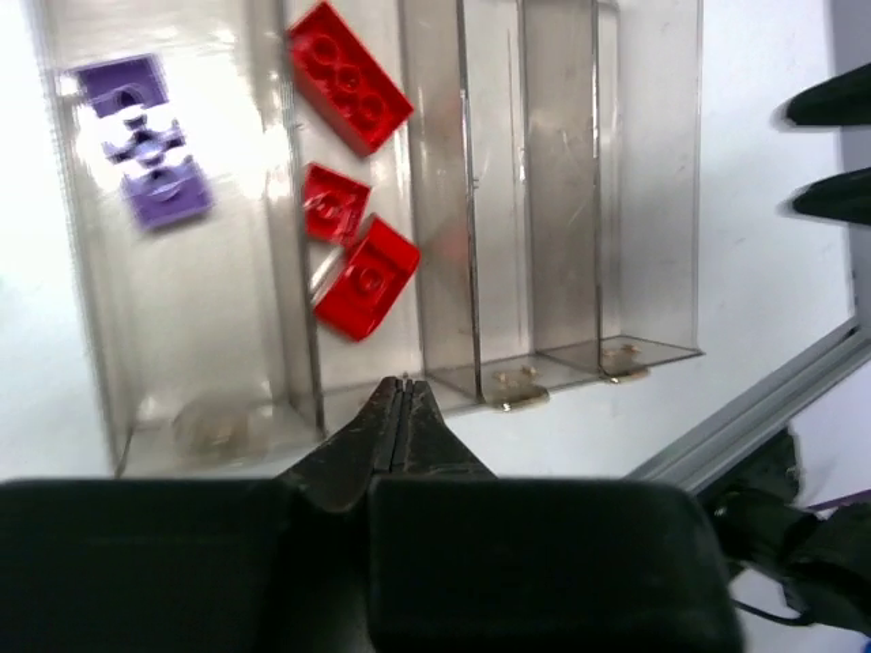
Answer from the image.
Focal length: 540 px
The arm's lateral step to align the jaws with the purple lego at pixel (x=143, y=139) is 11.1 cm to the left.
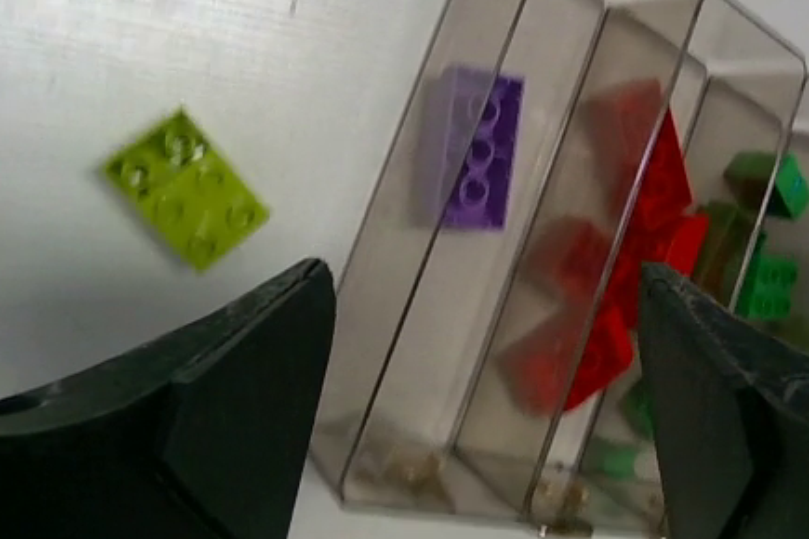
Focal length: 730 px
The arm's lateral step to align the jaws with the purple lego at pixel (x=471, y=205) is 1.0 cm to the left.
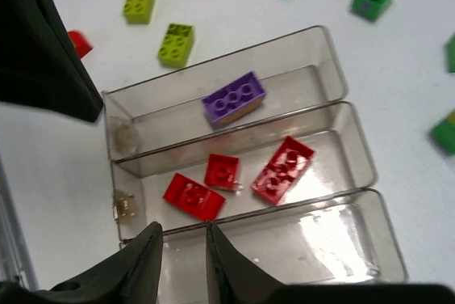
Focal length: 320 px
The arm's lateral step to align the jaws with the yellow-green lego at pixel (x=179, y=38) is 1.6 cm to the left.
